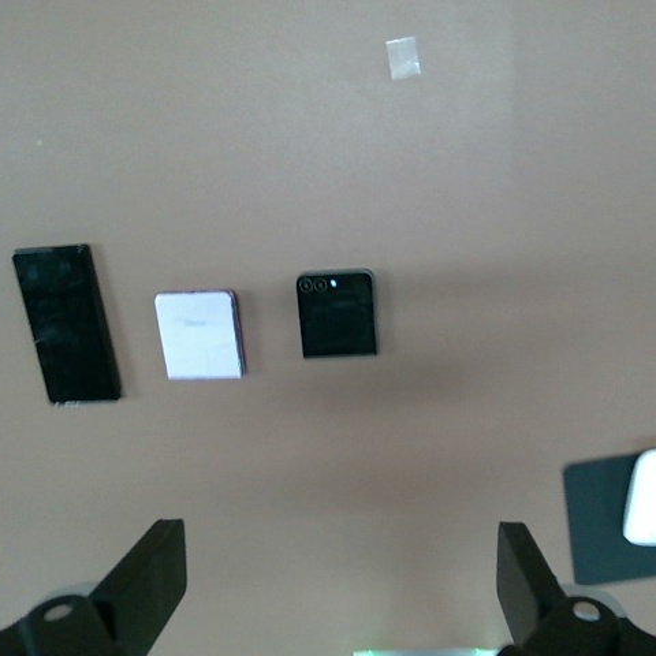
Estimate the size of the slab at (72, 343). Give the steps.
True span: about 15.7 cm
Edge pixels: (50, 248), (86, 402)
Apparent span = sqrt((86 - 50)^2 + (402 - 248)^2) = 158 px
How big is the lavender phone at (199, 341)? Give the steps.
True span: about 8.7 cm
Edge pixels: (197, 291), (201, 378)
Apparent span = sqrt((201 - 197)^2 + (378 - 291)^2) = 87 px
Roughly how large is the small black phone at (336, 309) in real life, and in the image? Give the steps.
True span: about 8.3 cm
Edge pixels: (334, 271), (339, 355)
Apparent span = sqrt((339 - 334)^2 + (355 - 271)^2) = 84 px
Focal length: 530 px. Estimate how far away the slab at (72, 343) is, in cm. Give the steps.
Depth = focal length * true span / apparent span = 530 * 15.7 / 158 = 52.7 cm
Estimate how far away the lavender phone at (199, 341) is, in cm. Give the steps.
Depth = focal length * true span / apparent span = 530 * 8.7 / 87 = 53.0 cm
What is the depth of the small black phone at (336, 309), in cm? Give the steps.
Depth = focal length * true span / apparent span = 530 * 8.3 / 84 = 52.4 cm
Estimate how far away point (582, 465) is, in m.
0.551
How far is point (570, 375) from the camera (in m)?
0.524
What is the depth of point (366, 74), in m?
0.446
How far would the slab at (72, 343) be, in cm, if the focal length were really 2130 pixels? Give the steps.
Depth = focal length * true span / apparent span = 2130 * 15.7 / 158 = 211.7 cm
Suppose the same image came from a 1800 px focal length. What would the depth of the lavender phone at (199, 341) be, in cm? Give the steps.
Depth = focal length * true span / apparent span = 1800 * 8.7 / 87 = 180.0 cm
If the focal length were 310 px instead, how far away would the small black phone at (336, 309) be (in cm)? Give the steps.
Depth = focal length * true span / apparent span = 310 * 8.3 / 84 = 30.6 cm
